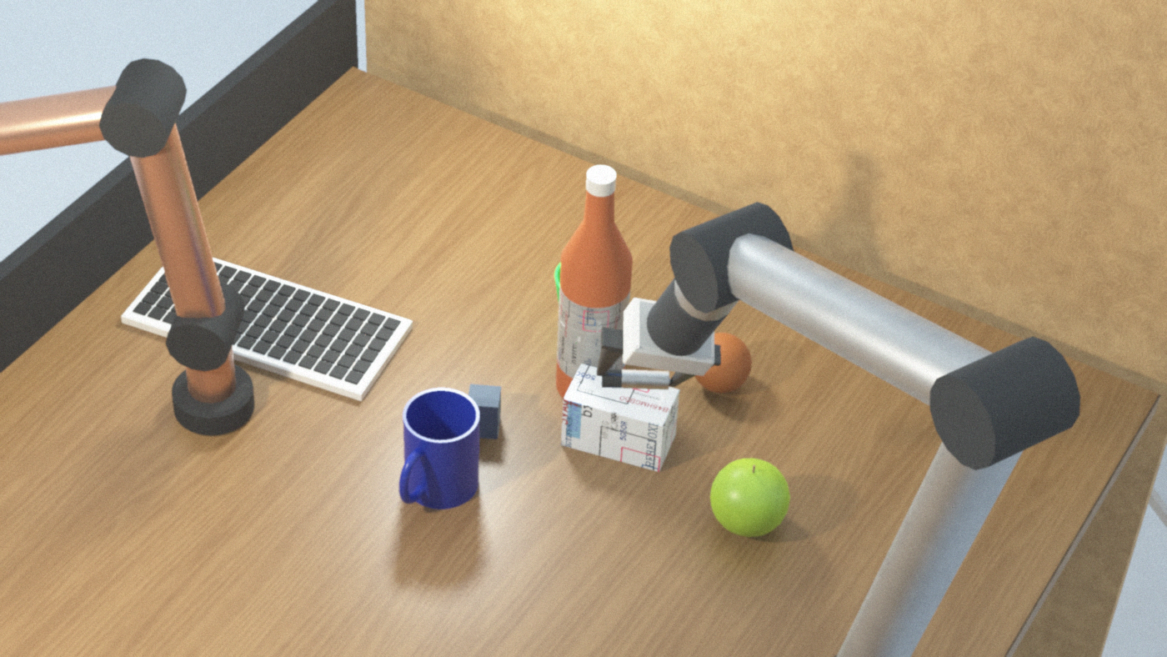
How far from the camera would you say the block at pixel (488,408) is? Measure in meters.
2.44
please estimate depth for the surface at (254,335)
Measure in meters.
2.55
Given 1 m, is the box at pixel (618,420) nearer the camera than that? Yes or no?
no
